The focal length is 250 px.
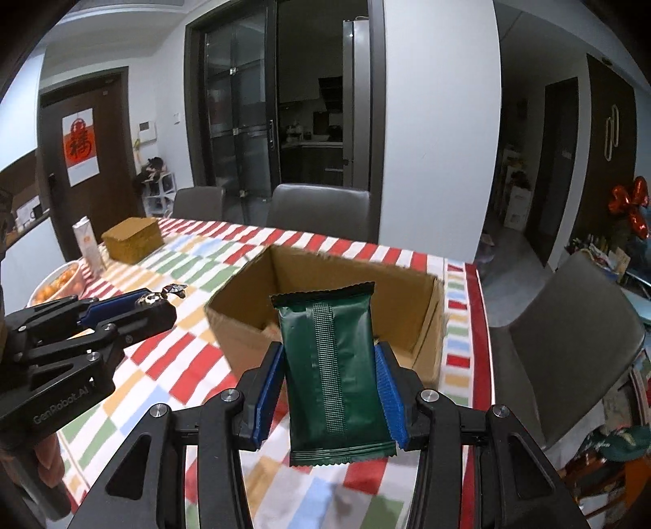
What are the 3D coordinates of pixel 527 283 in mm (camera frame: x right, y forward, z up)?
(1759, 1718, -24)

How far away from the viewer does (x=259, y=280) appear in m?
0.332

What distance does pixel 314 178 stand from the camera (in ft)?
11.382

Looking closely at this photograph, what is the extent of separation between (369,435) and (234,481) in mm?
73

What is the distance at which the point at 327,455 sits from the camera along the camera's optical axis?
9.8 centimetres

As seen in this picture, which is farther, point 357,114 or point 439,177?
point 357,114

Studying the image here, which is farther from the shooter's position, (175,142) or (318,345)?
(175,142)

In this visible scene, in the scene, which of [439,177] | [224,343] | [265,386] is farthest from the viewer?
[439,177]

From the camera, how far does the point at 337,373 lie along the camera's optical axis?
10.9 centimetres

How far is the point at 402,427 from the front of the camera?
6.9 cm

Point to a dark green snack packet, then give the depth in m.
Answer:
(332, 366), 0.110 m

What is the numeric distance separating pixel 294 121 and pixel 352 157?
100.82 inches

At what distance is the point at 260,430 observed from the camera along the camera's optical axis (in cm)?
6.8

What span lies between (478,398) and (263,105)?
6.009 feet

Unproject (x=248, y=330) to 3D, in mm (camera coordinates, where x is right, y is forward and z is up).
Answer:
(-72, 214, -45)

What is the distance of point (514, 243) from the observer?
2.353m

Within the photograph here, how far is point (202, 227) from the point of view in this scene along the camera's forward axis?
812 millimetres

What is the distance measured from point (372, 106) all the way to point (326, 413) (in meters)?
1.413

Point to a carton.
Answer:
(88,244)
